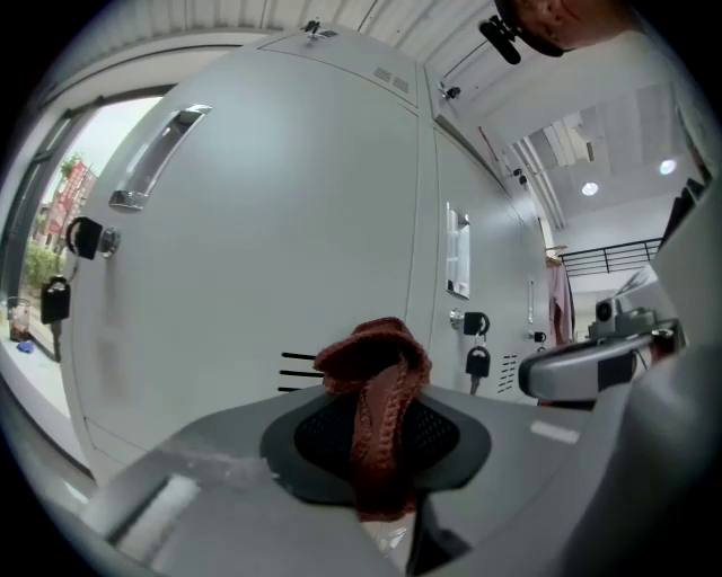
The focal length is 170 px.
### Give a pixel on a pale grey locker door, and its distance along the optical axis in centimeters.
(260,225), 9.2cm

